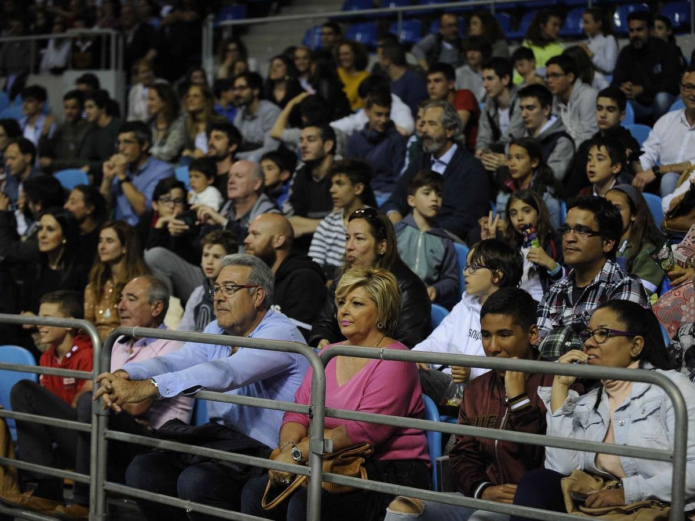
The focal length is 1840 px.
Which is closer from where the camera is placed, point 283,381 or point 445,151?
point 283,381

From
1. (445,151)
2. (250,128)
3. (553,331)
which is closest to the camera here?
(553,331)

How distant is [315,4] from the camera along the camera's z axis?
2308 cm

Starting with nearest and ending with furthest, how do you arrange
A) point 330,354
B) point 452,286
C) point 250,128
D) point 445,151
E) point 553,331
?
1. point 330,354
2. point 553,331
3. point 452,286
4. point 445,151
5. point 250,128

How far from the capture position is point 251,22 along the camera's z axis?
19.6m

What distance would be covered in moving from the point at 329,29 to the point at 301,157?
4482mm

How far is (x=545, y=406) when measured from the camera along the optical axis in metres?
6.27

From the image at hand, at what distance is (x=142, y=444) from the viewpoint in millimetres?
7146

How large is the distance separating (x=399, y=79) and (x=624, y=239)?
7.08 m

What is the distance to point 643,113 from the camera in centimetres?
1372

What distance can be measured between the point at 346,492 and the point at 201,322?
3804 millimetres

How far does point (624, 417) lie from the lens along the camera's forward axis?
5893mm

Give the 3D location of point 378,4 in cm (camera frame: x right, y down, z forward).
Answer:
(35, -291, 2098)

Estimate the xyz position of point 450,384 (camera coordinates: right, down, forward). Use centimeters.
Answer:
(45, 54, 797)

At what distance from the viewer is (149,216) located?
13683 mm

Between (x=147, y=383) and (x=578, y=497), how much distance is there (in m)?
1.83

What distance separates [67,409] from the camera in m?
8.44

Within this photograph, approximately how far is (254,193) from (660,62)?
11.3ft

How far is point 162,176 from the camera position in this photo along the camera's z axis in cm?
1499

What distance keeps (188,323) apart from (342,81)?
6.83 meters

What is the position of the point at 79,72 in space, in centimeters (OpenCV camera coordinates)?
(-307, -216, 2113)

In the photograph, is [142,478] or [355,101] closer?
[142,478]

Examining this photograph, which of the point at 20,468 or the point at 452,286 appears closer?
the point at 20,468
